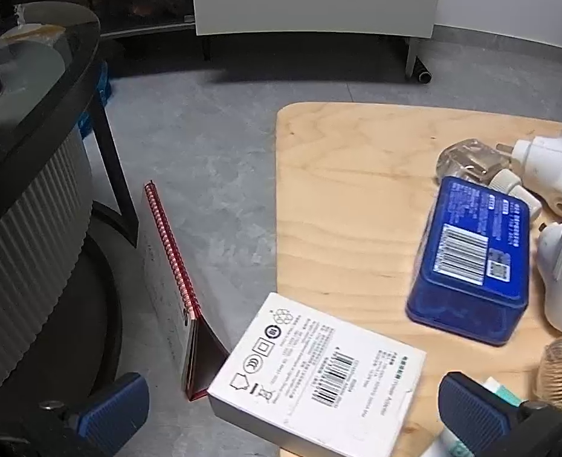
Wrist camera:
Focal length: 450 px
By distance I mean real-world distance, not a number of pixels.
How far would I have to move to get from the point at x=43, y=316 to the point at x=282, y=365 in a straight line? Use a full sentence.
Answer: The actual distance between the point at x=43, y=316 and the point at x=282, y=365 is close to 0.303 metres.
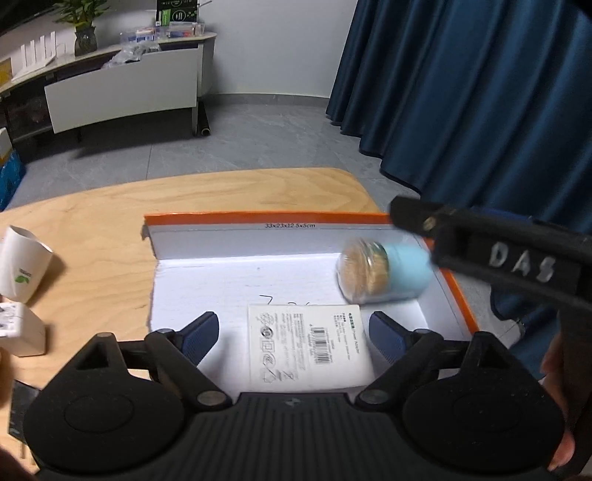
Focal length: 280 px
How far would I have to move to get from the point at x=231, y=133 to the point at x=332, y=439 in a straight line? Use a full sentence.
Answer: The actual distance between the point at x=231, y=133 and the point at x=332, y=439 is close to 1.194 metres.
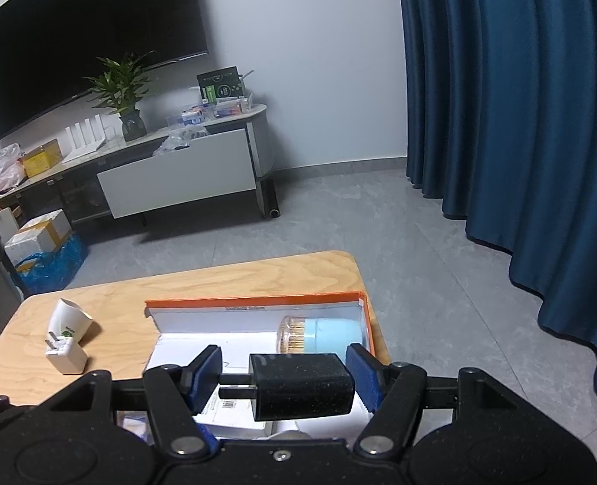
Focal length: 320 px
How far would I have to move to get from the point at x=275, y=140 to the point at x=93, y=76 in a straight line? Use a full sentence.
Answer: The actual distance between the point at x=275, y=140 and the point at x=93, y=76 is close to 0.928 metres.
